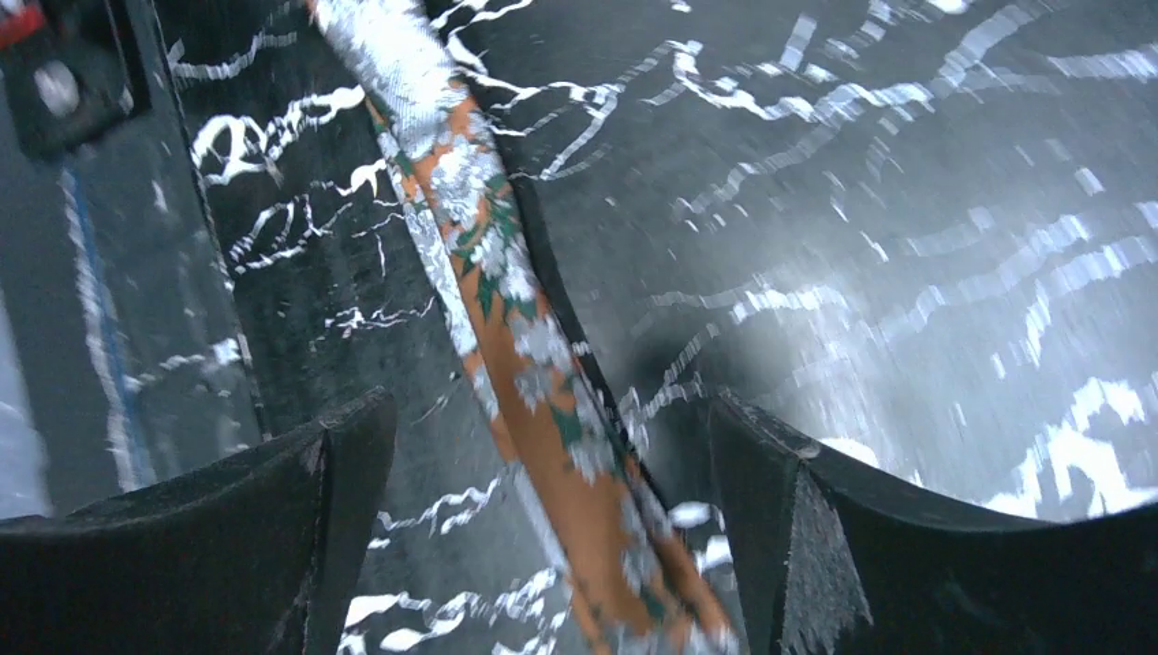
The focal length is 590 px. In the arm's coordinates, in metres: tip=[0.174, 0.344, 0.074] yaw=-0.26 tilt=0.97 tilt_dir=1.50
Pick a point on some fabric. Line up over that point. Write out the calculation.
Fabric: pixel (645, 606)
Where the gripper would land: (589, 397)
Error right in the image ≈ 0.018 m
Error up in the image ≈ -0.067 m
Image right, in the arm's axes = (cos(yaw), sin(yaw)) = (cos(-0.26), sin(-0.26)) = (0.966, -0.257)
Image up, in the arm's axes = (-sin(yaw), cos(yaw)) = (0.257, 0.966)
Move = error right × image right + error up × image up = 0.018 × (0.966, -0.257) + (-0.067) × (0.257, 0.966) = (0.000, -0.069) m
Target = tip + move = (0.174, 0.344) + (0.000, -0.069) = (0.174, 0.275) m
Distance to move = √(0.000² + (-0.069)²) = 0.069 m
Lined up before the move (within 0.02 m)? 0.069 ≥ 0.02, so no
